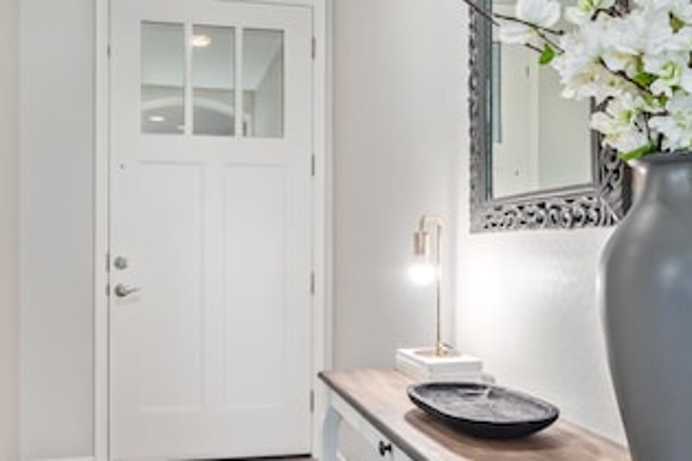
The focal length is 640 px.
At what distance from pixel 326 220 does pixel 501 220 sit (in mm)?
1699

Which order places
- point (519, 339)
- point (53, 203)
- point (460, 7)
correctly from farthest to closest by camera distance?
point (53, 203) → point (460, 7) → point (519, 339)

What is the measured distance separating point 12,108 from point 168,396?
1.51 meters

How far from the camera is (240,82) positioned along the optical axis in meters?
3.16

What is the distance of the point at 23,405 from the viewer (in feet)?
9.33

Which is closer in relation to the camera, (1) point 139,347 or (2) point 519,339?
(2) point 519,339

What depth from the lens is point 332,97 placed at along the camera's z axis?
324 centimetres

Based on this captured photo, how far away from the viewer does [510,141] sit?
1.63 metres

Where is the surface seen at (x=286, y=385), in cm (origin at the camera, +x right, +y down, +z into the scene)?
(-31, 78, 321)

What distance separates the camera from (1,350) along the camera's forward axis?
8.33 feet

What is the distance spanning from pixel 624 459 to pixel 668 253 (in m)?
0.48

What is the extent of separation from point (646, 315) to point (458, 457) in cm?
46

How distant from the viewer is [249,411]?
3.15m

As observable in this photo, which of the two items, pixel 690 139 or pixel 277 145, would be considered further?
pixel 277 145

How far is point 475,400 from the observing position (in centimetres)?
144

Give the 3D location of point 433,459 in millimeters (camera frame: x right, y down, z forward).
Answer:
(147, 399, 1132)

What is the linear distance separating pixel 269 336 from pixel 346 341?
41 cm

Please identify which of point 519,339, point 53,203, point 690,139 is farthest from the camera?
point 53,203

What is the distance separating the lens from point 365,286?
8.99ft

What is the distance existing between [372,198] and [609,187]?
1.42 metres

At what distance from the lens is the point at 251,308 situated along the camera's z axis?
317 cm

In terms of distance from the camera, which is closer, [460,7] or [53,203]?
[460,7]

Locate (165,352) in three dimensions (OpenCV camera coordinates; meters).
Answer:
(-0.88, 0.59, 3.04)
